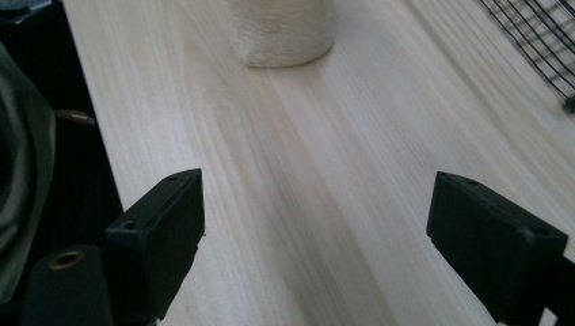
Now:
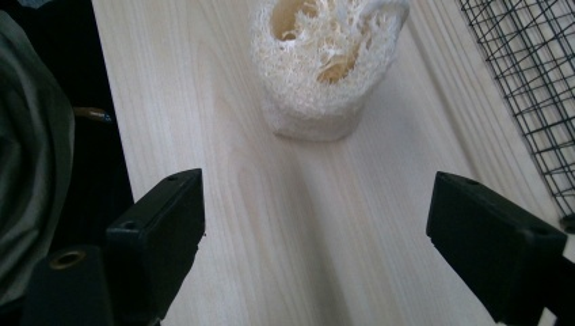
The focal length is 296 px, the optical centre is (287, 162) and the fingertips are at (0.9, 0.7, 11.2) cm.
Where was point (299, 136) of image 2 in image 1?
[272, 64]
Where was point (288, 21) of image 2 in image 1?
out of view
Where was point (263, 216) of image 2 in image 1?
[246, 149]
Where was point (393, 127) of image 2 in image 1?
[369, 43]
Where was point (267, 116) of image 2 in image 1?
[239, 50]
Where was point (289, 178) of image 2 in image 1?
[269, 108]
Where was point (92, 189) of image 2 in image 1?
[77, 184]
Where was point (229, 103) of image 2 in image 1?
[200, 49]
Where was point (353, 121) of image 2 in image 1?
[325, 38]
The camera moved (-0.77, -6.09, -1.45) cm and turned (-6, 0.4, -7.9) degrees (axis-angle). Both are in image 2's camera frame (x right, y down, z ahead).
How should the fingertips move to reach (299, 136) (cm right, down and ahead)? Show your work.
Match in image 1: (272, 64)
Lens distortion: small
With the camera's turn undone = (272, 64) rotated by (6, -0.4, 7.9) degrees = (286, 27)
Disparity in y = 27 - 136 = -109 px
Pixels from centre = 27 - 162 = -135 px
Depth = (focal length * move down - pixels from centre * move ahead) / disparity = (296 * (-6.09) - (-135) * (-1.45)) / (-109) = (-1802.64 - 195.75) / (-109) = -1998.39 / (-109) = 18.3 cm
Right of the camera = (x - centre x) * depth / focal length = (299 - 287) * 18.3 / 296 = 0.7 cm
Down from the camera = (y - centre y) * depth / focal length = (136 - 162) * 18.3 / 296 = -1.6 cm
Offset = (right, down, depth) - fingertips = (0.7, -1.6, 18.3) - (0.9, 0.7, 11.2) = (-0.2, -2.3, 7.1) cm
Between the fingers? no
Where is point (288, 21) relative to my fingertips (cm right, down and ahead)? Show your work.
Match in image 1: out of view, so can't triangulate
Estimated depth ~ 12.1 cm
Right of the camera = (x - centre x) * depth / focal length = (288 - 287) * 12.1 / 296 = 0.0 cm
Down from the camera = (y - centre y) * depth / focal length = (21 - 162) * 12.1 / 296 = -5.8 cm
Offset = (right, down, depth) - fingertips = (0.0, -5.8, 12.1) - (0.9, 0.7, 11.2) = (-0.9, -6.5, 0.9) cm
Between the fingers? no
